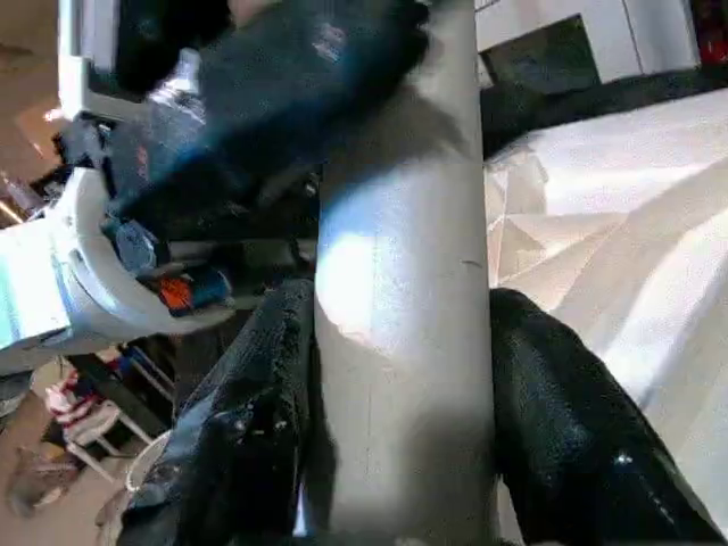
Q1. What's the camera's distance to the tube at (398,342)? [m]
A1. Looks like 0.086 m.

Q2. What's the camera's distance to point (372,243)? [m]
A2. Looks like 0.092 m.

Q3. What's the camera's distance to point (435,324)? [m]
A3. Looks like 0.088 m.

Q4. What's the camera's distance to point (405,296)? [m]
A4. Looks like 0.088 m.

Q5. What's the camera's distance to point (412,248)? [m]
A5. Looks like 0.090 m.

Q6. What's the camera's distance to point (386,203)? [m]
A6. Looks like 0.093 m.

